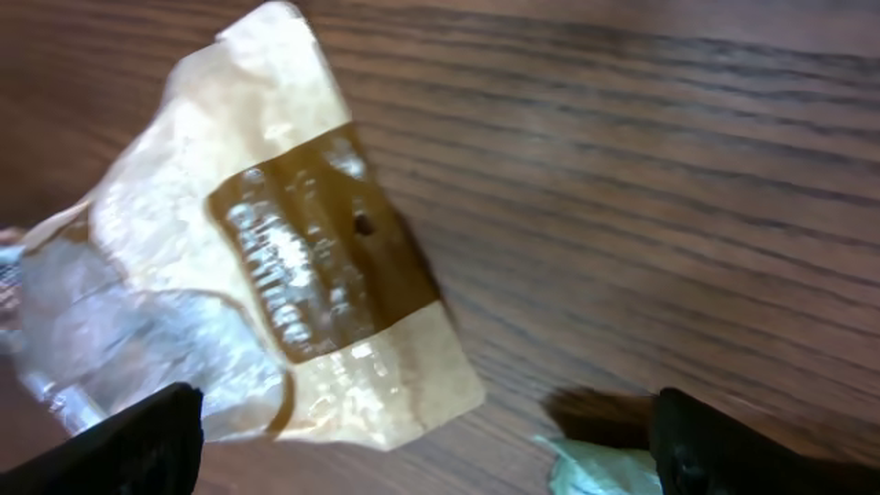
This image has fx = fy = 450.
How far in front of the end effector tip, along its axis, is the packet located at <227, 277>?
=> 3.0 inches.
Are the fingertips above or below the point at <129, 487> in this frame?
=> Above.
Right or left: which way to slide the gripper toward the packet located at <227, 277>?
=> Left.
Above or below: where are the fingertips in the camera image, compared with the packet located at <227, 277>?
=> Below.
